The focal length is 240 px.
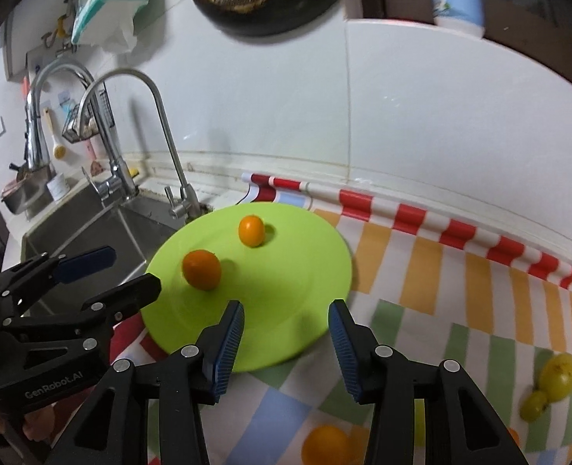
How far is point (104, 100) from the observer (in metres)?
0.462

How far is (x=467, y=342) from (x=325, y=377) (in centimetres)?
13.4

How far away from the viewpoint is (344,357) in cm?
8.5

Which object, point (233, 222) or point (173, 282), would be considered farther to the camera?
point (233, 222)

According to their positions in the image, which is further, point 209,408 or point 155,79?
point 155,79

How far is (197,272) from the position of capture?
8.26 inches

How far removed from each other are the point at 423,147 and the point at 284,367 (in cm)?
25.9

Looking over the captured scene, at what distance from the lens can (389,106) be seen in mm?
217

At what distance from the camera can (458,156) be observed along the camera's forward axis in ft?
0.670

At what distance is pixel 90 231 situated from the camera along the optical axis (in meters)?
0.413

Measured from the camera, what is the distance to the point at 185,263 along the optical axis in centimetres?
21.3

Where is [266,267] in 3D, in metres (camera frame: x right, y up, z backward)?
(-0.021, -0.037, -0.246)

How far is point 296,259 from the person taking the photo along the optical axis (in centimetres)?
25.0

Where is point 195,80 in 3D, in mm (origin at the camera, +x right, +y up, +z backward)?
(-149, 252, -316)

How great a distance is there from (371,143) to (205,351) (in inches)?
10.51

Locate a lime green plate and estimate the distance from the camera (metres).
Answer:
[301, 268], 0.239 metres

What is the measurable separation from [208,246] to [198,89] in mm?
263

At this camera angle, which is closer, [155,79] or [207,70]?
[207,70]
